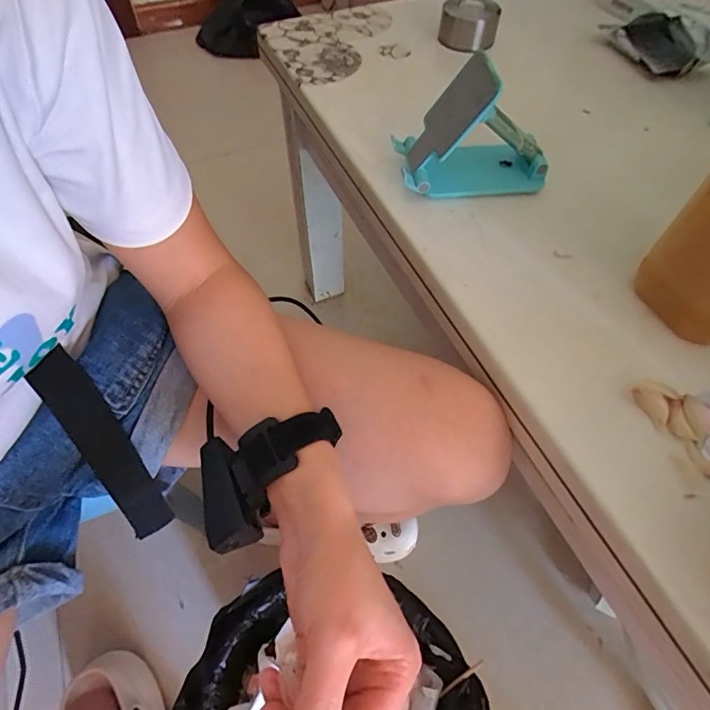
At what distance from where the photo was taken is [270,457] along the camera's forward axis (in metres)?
0.26

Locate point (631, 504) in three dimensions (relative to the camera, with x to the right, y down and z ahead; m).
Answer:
(0.156, 0.084, 0.250)

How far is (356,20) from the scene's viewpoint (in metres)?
0.56

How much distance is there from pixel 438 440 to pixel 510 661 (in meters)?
0.51

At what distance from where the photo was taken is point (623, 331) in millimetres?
313

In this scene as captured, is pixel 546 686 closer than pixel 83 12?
No

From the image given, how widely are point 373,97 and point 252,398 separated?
36.5 centimetres

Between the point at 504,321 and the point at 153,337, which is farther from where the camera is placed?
the point at 153,337

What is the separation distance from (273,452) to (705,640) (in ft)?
0.79

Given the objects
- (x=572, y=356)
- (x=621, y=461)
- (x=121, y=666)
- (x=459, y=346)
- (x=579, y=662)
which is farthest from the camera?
(x=579, y=662)

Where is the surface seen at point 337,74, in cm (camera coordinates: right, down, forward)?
(-2.0, -31.6, 49.7)

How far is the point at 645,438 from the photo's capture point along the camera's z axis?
10.60 inches

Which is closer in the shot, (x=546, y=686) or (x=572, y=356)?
(x=572, y=356)

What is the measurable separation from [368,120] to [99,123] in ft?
0.97

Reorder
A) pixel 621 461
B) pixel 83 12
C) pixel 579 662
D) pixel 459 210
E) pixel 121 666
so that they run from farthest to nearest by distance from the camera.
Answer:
pixel 579 662 → pixel 121 666 → pixel 459 210 → pixel 621 461 → pixel 83 12

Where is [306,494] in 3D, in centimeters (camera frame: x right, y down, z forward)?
(-2.7, 7.8, 24.7)

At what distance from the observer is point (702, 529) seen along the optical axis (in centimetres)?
24.3

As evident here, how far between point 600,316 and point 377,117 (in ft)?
0.94

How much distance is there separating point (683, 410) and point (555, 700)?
52.3cm

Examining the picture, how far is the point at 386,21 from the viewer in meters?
0.56

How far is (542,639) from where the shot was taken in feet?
2.04

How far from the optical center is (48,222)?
0.21m

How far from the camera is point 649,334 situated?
0.31m
